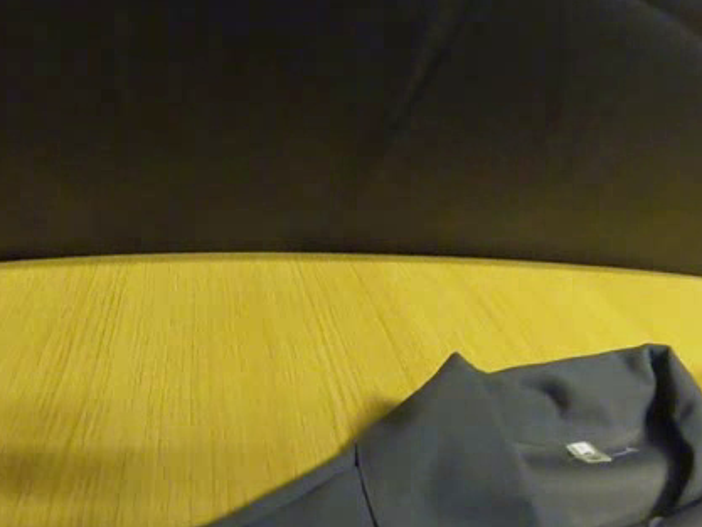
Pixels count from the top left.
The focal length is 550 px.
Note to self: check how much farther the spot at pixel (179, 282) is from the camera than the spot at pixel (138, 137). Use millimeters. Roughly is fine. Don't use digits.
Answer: forty-nine millimetres
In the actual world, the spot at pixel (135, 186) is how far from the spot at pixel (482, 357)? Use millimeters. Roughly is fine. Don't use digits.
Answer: two hundred twenty-three millimetres
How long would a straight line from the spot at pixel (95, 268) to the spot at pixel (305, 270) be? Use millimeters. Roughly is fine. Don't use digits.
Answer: one hundred thirty-one millimetres
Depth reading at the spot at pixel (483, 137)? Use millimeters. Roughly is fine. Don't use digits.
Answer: three hundred four millimetres
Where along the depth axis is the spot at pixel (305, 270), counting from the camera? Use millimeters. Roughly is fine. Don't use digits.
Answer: three hundred forty-one millimetres
